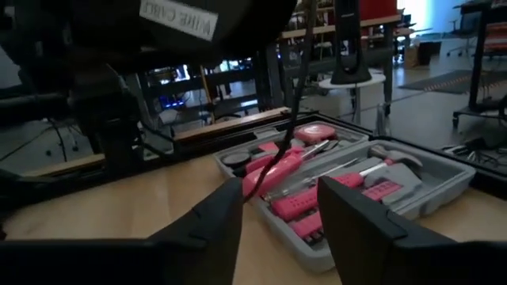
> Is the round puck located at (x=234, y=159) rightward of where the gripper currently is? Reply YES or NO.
NO
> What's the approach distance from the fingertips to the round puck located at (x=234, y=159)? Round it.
About 10 inches
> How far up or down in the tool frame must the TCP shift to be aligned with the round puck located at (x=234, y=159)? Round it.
4 inches down
